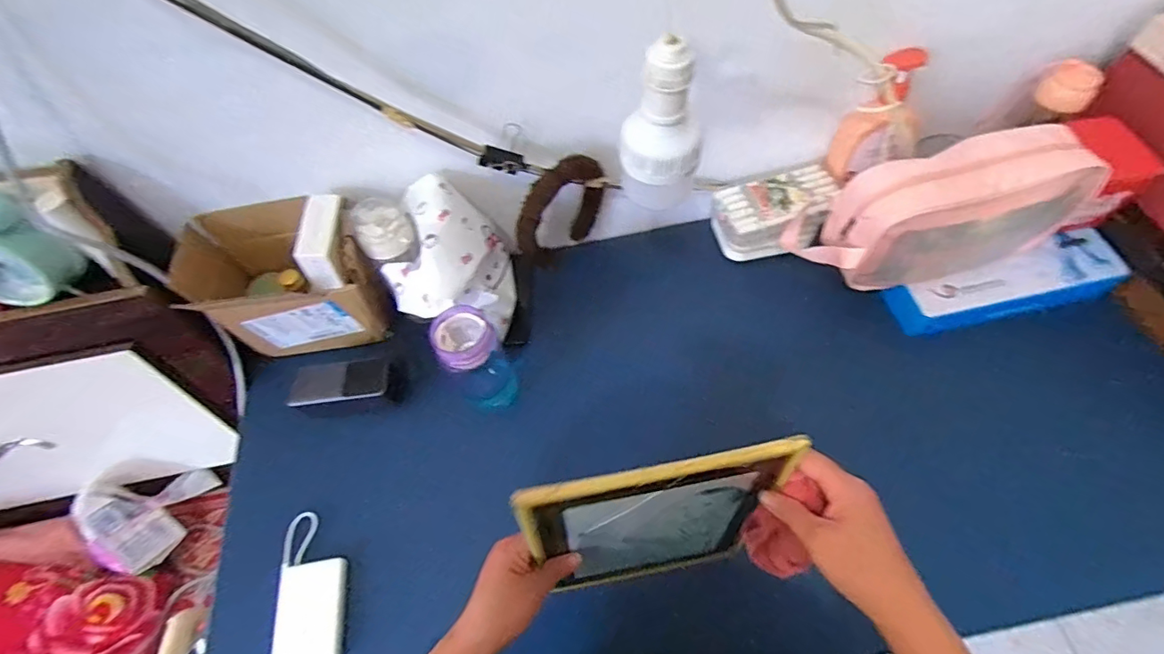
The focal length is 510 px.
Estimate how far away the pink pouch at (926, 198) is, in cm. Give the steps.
Opposite edges: (799, 254), (1107, 163)
Actual size: about 38.2 cm
Size in the image = sqrt((1107 - 799)^2 + (254 - 163)^2) = 321 px
Depth = focal length * actual size / size in the image = 510 * 38.2 / 321 = 60.7 cm
